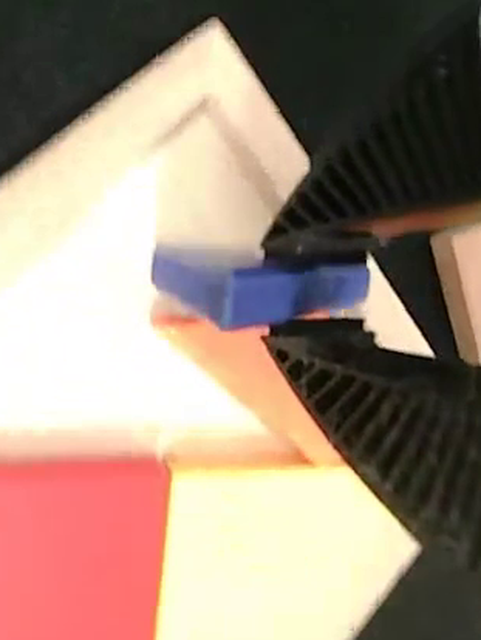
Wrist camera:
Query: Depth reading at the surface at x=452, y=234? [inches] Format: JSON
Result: {"value_in": 6.5}
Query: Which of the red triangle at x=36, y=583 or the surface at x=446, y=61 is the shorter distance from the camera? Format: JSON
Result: {"value": "surface at x=446, y=61"}
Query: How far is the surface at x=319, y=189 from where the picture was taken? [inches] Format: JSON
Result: {"value_in": 4.4}
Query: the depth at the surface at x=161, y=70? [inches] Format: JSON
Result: {"value_in": 5.2}
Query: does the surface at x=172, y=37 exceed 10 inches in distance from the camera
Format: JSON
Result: {"value": false}
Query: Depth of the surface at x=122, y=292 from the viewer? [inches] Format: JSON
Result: {"value_in": 5.4}
